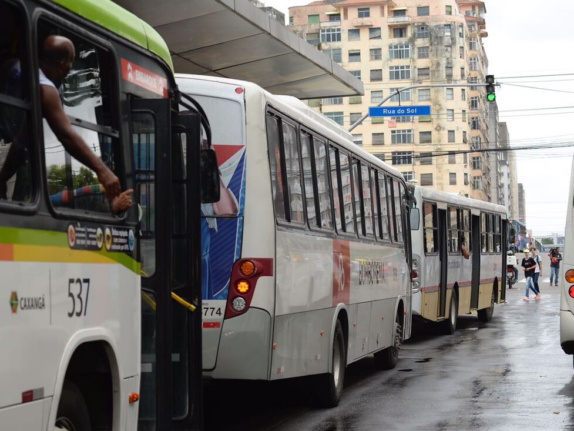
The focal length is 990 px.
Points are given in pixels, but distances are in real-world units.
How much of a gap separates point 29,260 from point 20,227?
0.16 m

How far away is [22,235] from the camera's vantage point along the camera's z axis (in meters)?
4.43

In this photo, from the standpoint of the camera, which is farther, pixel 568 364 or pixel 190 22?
pixel 190 22

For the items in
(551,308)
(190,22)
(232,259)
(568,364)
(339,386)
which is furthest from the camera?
(551,308)

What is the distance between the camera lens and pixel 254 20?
19017 mm

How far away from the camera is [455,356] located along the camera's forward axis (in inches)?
640

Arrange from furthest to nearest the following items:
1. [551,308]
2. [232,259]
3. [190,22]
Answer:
[551,308] → [190,22] → [232,259]

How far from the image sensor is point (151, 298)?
6244 millimetres

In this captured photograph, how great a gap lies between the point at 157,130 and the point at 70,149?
123 centimetres

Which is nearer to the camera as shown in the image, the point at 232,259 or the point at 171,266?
the point at 171,266

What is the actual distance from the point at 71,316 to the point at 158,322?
1394 mm

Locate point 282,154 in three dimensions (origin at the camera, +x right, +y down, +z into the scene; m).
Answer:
(-0.04, -0.56, 9.05)

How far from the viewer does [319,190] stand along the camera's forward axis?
1038 centimetres

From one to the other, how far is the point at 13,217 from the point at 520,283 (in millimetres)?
54059

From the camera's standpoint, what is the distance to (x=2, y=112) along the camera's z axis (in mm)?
4472

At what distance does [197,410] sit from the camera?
6.66m

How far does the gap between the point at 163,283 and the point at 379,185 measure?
811 cm

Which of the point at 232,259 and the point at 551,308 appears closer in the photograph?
the point at 232,259

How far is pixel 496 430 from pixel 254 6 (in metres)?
12.0

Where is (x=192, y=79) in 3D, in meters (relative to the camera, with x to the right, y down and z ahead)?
(-0.83, -1.19, 8.69)

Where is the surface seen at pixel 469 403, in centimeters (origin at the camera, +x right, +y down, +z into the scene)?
(199, 205, 1080)

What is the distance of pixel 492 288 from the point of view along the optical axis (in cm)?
2608

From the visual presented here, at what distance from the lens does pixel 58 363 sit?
4.75 m
